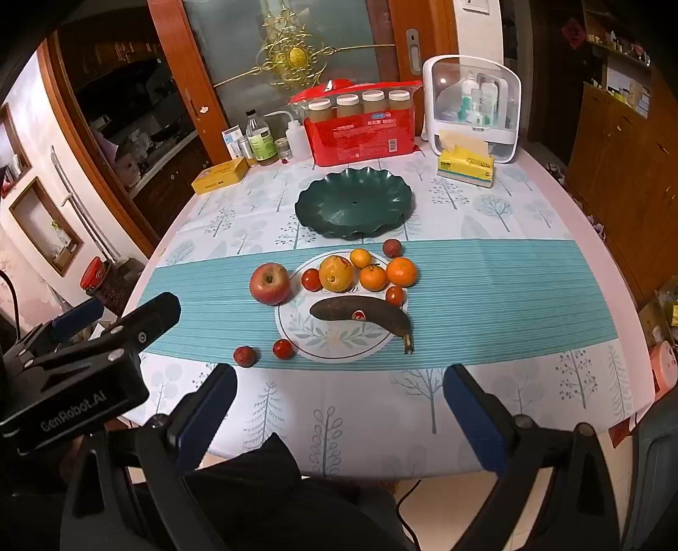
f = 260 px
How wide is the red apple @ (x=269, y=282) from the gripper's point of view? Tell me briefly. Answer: The red apple @ (x=269, y=282) is roughly 0.062 m across.
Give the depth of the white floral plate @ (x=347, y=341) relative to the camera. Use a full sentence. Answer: The distance from the camera to the white floral plate @ (x=347, y=341) comes out to 0.355 m.
